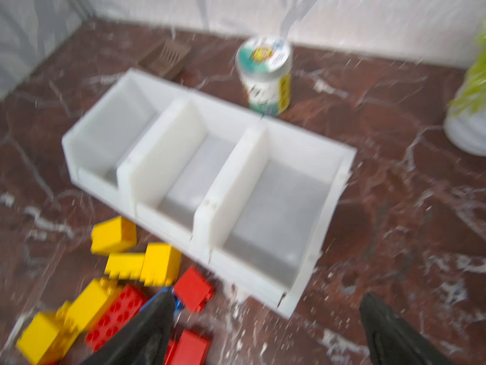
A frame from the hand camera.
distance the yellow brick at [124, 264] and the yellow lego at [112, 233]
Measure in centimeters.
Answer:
4.5 cm
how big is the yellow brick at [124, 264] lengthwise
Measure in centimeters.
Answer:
4.9 cm
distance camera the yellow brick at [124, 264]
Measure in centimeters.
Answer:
25.8 cm
